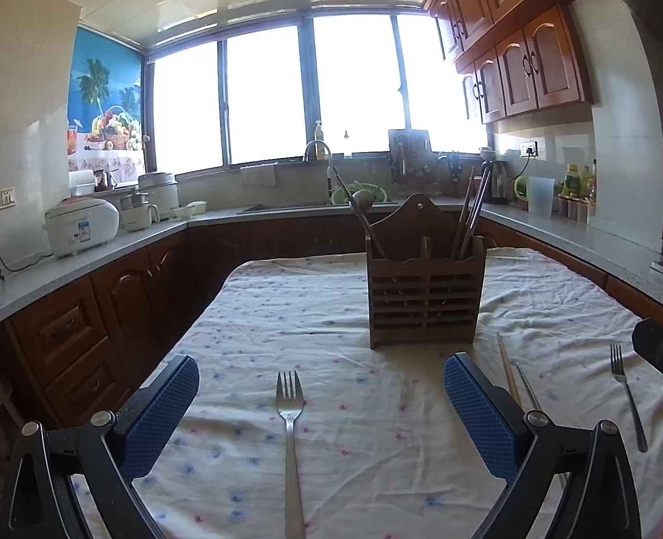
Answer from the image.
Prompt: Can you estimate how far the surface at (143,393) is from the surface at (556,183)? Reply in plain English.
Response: About 63.8 inches apart.

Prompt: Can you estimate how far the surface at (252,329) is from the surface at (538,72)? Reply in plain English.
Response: About 56.0 inches apart.

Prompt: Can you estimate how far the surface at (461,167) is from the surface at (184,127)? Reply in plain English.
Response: About 80.3 inches apart.

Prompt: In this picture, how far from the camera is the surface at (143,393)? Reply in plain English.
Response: It's about 2.9 inches away.

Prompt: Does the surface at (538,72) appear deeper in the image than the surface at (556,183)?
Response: no

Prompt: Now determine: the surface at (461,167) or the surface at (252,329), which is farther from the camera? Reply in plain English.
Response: I think the surface at (461,167).

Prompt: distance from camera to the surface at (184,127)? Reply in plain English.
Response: 77.2 inches from the camera.

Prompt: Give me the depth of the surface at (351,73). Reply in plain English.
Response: It's roughly 71.9 inches from the lens.

